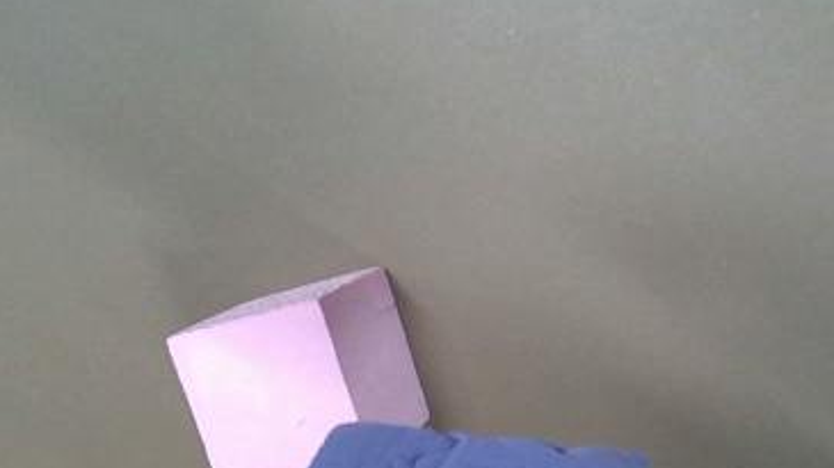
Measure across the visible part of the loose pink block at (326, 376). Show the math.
Actual size ≈ 8.1 cm
Endpoints: (194, 424), (409, 347)
Apparent size = √((409 - 194)² + (424 - 347)²) = 228 px
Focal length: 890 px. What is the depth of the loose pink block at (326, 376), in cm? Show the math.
Distance from the camera = focal length · actual size / apparent size = 890 · 8.1 / 228 = 31.6 cm
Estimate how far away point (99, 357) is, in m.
0.375
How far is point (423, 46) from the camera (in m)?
0.311
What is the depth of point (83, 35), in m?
0.336
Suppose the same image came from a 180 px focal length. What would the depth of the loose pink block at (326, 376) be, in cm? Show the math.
Distance from the camera = focal length · actual size / apparent size = 180 · 8.1 / 228 = 6.4 cm
